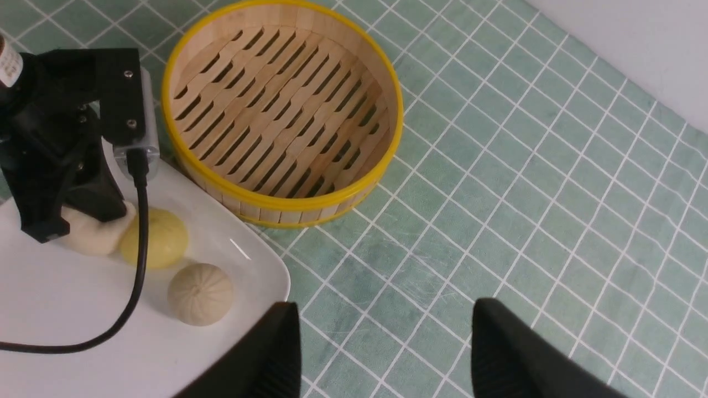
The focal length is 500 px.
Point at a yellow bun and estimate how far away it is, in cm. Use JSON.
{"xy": [168, 236], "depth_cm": 42.3}
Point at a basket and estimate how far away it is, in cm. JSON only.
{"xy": [284, 100], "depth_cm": 50.9}
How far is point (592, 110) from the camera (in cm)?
62.3
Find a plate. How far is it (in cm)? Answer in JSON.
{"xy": [64, 289], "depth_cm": 42.3}
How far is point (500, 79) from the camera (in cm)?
61.1
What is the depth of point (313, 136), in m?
0.500
